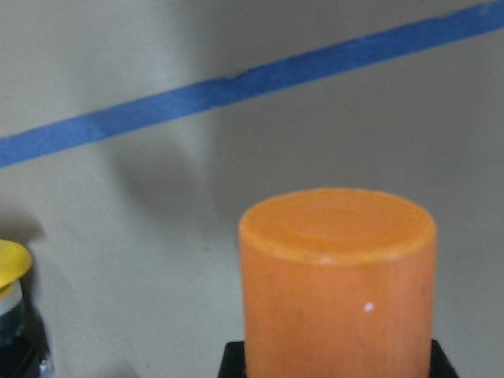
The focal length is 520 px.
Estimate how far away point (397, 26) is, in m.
0.18
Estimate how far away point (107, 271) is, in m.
0.20
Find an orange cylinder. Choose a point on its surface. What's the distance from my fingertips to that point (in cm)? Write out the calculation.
Where the fingertips would meet: pixel (330, 370), depth: about 16.0 cm
Orange cylinder: pixel (337, 260), depth: about 10.7 cm
Ahead = object depth - fingertip depth = 10.7 - 16.0 = -5.3 cm
Right of the fingertips: about -0.3 cm
Down from the fingertips: about -4.2 cm
Total distance = sqrt(ahead^2 + right^2 + down^2) = sqrt((-5.3)^2 + (-0.3)^2 + (-4.2)^2) = 6.8 cm
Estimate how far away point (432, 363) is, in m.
0.13
